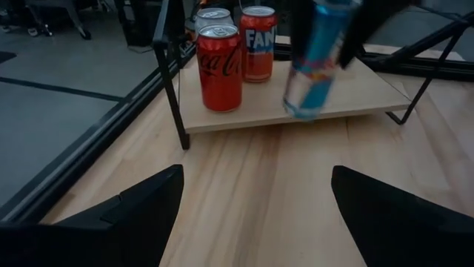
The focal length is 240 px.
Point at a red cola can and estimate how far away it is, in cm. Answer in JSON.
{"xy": [221, 67], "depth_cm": 33.4}
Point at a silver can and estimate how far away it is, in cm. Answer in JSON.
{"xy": [213, 15], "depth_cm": 38.3}
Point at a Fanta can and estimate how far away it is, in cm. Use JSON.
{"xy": [258, 41], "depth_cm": 40.7}
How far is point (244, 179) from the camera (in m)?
0.351
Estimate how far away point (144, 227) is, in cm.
7.0
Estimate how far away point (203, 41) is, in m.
0.321
